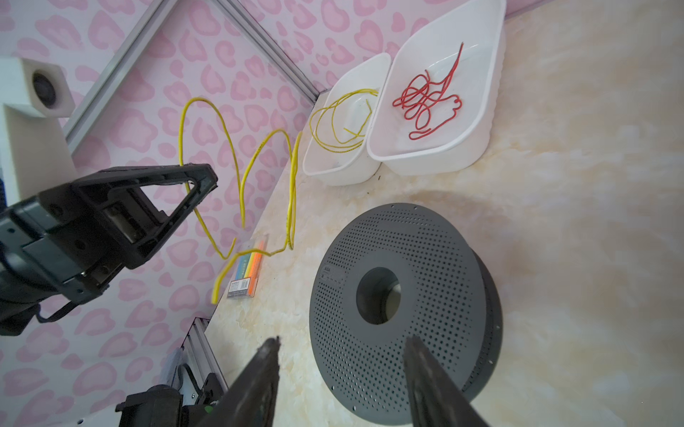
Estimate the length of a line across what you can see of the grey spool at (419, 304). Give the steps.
Real span ≈ 20.5 cm
Endpoints: (311, 344), (491, 279)
Span in pixels = √((491 − 311)² + (344 − 279)²) = 191 px
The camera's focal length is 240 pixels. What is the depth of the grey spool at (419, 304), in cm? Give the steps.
Depth = focal length × real span / span in pixels = 240 × 20.5 / 191 = 25.8 cm
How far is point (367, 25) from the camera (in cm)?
52.1
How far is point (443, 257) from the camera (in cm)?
21.8
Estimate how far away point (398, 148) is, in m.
0.40
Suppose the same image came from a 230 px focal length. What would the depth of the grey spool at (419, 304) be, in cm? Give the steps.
Depth = focal length × real span / span in pixels = 230 × 20.5 / 191 = 24.7 cm
